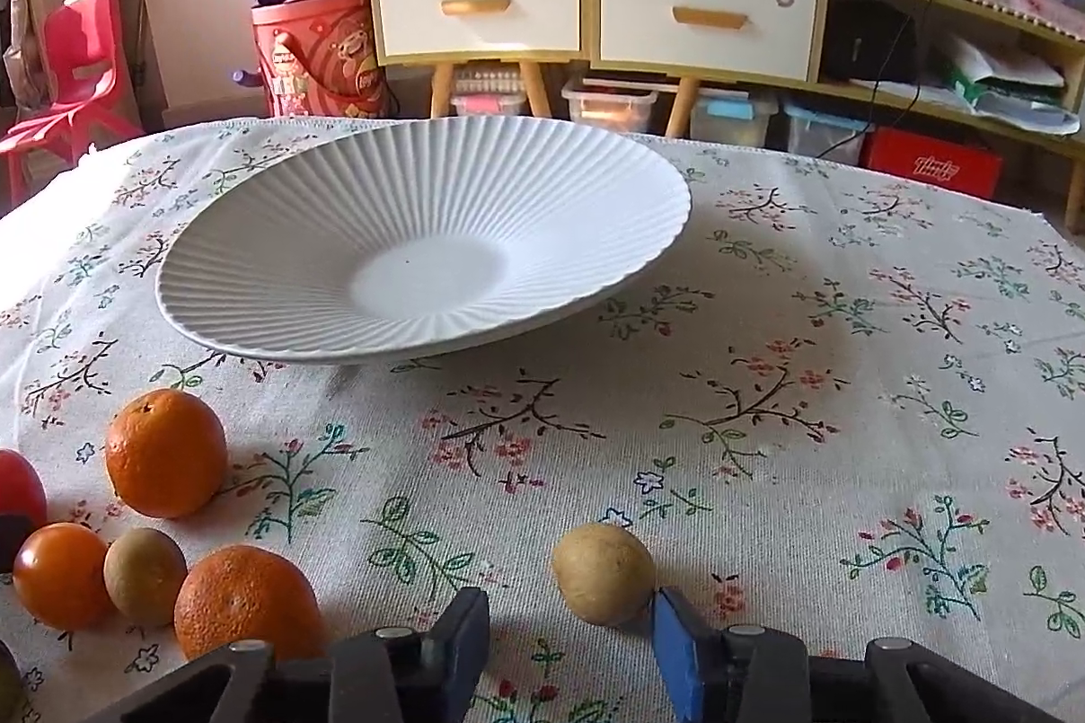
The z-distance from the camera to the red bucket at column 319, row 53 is 104.6 cm.
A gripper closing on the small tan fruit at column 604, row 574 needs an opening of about 2.3 cm.
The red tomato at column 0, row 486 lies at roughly 16.2 cm from the camera.
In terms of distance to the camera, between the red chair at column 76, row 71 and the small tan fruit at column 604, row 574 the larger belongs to the red chair.
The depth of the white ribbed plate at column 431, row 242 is 28.9 cm.
